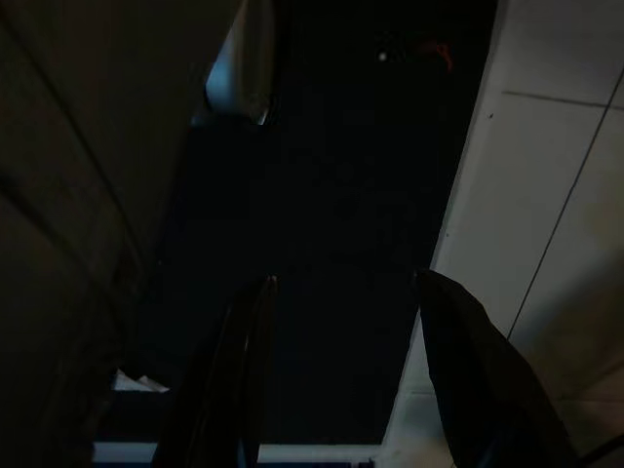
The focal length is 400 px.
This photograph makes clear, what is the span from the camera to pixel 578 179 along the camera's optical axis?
1.850 feet

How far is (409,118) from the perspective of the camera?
1.631 feet

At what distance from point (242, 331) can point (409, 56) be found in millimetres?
471

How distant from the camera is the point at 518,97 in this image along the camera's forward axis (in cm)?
50.5

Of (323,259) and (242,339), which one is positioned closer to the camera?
(242,339)

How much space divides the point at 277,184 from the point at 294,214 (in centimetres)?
4.9

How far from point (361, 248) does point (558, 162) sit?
300 mm

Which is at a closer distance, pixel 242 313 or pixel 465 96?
pixel 242 313

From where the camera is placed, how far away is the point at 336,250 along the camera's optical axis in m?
0.56

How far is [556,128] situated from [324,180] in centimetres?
32.0

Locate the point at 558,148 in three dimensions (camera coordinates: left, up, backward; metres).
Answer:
(-0.339, 0.112, -0.543)

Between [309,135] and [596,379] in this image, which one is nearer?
[309,135]

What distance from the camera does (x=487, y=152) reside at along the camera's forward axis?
53.0 centimetres

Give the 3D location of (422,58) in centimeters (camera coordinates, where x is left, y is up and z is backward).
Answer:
(-13.2, 20.5, -47.2)

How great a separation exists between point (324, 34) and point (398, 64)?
9.5cm

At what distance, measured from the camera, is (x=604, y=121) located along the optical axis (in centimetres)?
52.9

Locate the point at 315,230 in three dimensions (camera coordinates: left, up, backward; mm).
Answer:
(-4, -2, -548)

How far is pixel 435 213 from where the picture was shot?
0.56 meters

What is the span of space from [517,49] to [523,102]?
0.226 feet

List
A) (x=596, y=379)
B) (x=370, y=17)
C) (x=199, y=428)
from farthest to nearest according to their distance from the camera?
(x=596, y=379) → (x=370, y=17) → (x=199, y=428)

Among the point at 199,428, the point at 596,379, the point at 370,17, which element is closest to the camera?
the point at 199,428

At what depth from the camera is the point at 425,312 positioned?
0.10 meters

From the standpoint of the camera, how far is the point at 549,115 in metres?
0.52
